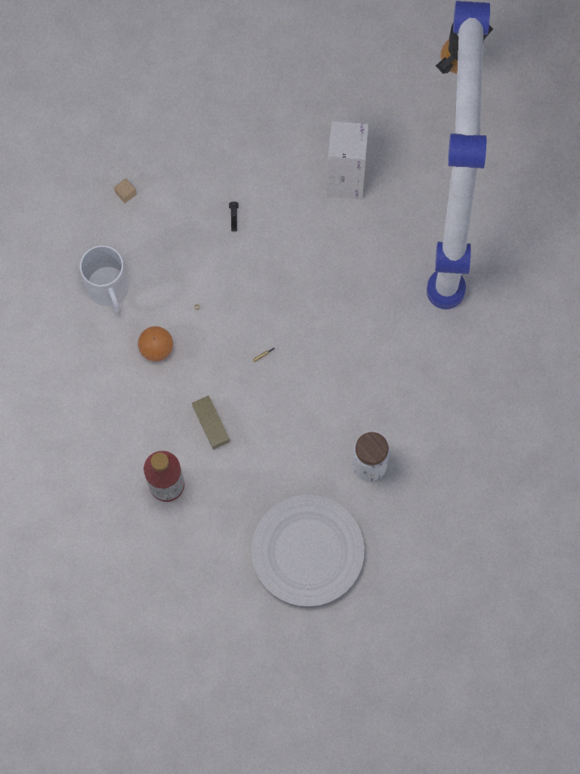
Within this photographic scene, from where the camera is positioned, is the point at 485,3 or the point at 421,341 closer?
the point at 485,3

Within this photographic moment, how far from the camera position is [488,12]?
10.790 feet

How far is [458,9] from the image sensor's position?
3.29 m

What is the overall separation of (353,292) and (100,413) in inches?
20.63

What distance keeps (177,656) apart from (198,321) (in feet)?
2.05

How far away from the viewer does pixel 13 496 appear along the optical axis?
3.48 metres

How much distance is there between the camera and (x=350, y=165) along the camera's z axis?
348.4 centimetres

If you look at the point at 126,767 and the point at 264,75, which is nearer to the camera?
the point at 126,767

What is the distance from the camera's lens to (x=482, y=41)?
328.9 cm

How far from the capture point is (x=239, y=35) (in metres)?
3.73

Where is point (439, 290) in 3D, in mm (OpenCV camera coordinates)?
(276, -177, 3533)

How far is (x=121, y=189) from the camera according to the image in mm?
3615

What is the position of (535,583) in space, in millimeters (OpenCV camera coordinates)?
(439, 351, 3434)

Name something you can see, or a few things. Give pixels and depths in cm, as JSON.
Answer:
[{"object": "block", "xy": [211, 422], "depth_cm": 349.4}, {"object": "jar", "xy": [371, 456], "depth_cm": 336.7}]

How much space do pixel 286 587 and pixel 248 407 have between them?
345 mm

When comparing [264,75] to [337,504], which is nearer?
[337,504]

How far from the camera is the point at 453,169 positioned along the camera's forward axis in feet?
10.53

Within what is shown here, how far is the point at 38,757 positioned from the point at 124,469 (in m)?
0.54
